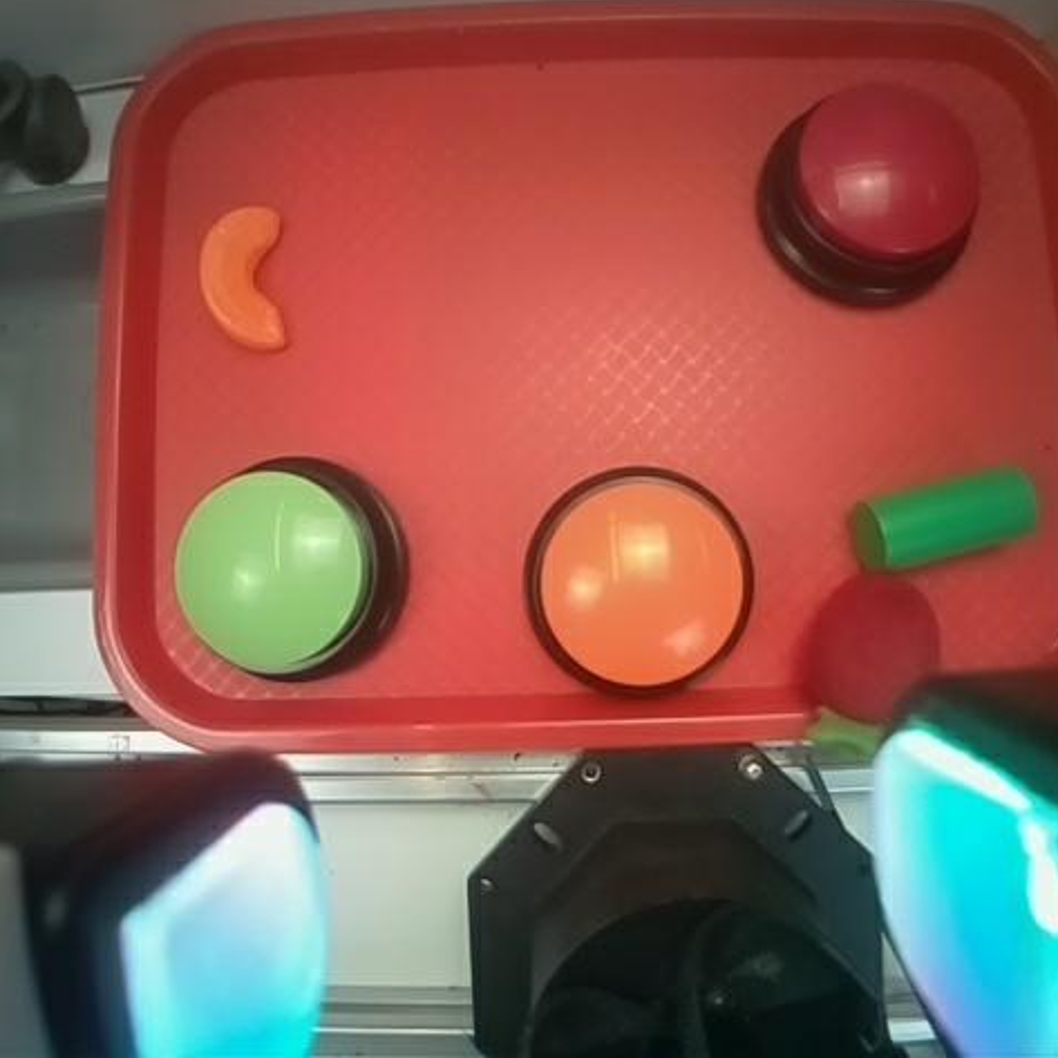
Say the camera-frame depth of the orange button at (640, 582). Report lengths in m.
0.275 metres
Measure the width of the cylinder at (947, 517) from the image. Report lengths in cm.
3.1 centimetres
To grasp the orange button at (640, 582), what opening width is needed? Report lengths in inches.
3.4 inches
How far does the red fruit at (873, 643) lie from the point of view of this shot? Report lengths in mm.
266 millimetres
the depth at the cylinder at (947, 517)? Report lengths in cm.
28.1 centimetres
